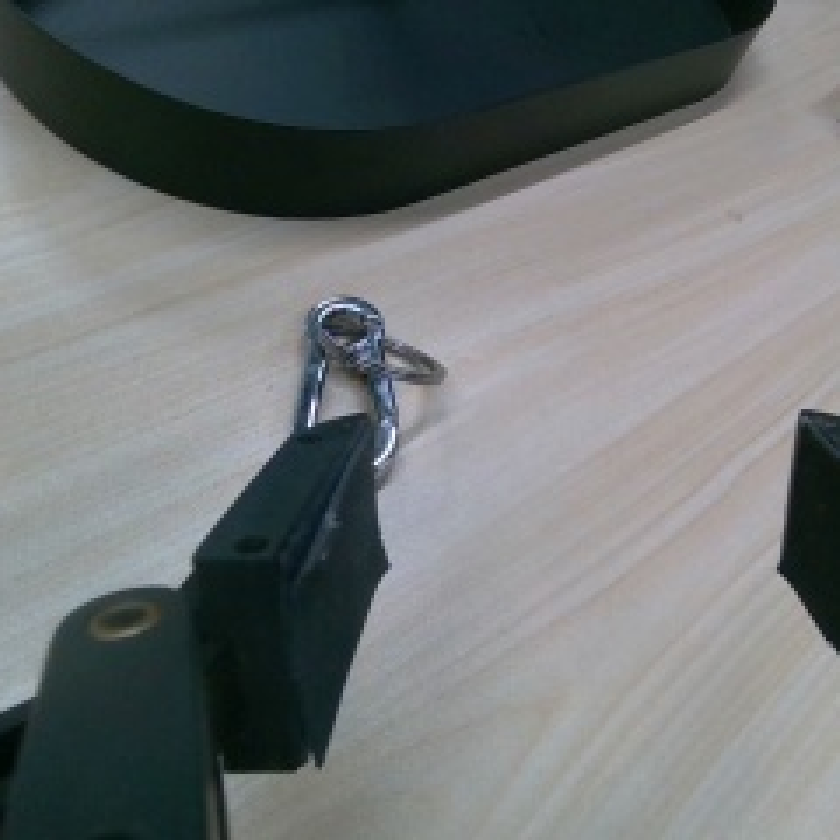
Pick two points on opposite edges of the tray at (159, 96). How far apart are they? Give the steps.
Real span ≈ 20.8 cm
Edges: (29, 108), (677, 108)
Span in the image = 677 − 29 = 648 px
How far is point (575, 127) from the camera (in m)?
0.245
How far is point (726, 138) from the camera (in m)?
0.288
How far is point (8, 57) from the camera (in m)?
0.179
